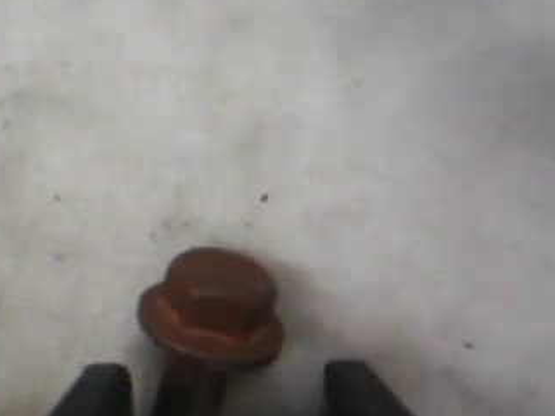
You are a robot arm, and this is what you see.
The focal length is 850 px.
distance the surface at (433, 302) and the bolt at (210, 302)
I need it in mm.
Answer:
~34 mm
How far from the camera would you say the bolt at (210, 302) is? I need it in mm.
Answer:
Close to 113 mm.
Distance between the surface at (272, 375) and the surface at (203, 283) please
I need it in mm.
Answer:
The distance is about 24 mm.
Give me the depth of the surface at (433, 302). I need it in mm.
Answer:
Roughly 125 mm.
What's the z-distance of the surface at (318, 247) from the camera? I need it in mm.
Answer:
That's 124 mm.
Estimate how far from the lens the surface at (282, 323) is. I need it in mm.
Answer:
Roughly 127 mm.
